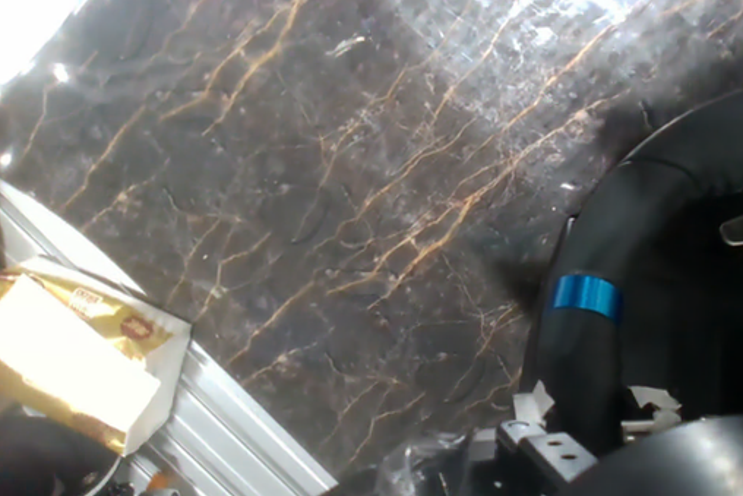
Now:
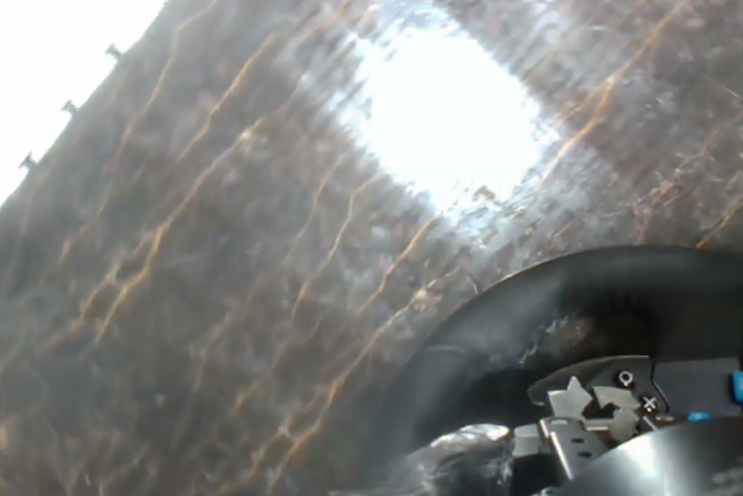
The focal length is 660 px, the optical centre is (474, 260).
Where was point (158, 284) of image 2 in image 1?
[291, 63]
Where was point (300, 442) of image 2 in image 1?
[426, 253]
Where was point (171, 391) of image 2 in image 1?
[297, 182]
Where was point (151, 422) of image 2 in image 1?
[274, 210]
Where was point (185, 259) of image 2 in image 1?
[322, 38]
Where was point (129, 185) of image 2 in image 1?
out of view
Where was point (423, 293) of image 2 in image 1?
[583, 114]
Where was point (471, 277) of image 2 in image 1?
[644, 102]
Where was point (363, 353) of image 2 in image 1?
[505, 172]
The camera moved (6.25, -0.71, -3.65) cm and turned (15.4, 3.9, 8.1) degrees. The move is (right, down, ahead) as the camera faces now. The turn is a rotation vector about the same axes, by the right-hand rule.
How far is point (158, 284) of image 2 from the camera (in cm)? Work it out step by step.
In image 1: (291, 63)
Lens distortion: small
Corrected for the turn = (291, 63) rotated by (-15.4, -3.9, -8.1) degrees = (236, 273)
Parallax in x = 236 - 158 = 78 px
Pixels from centre = 236 - 474 = -238 px
Depth = (focal length * move right - pixels from centre * move ahead) / parallax = (660 * 6.25 - (-238) * (-3.65)) / 78 = (4125 - 868.7) / 78 = 3256.3 / 78 = 41.7 cm
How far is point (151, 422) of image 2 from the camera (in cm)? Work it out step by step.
In image 1: (274, 210)
Lens distortion: small
Corrected for the turn = (274, 210) rotated by (-15.4, -3.9, -8.1) degrees = (226, 423)
Parallax in x = 226 - 151 = 75 px
Pixels from centre = 226 - 474 = -248 px
Depth = (focal length * move right - pixels from centre * move ahead) / parallax = (660 * 6.25 - (-248) * (-3.65)) / 75 = (4125 - 905.2) / 75 = 3219.8 / 75 = 42.9 cm
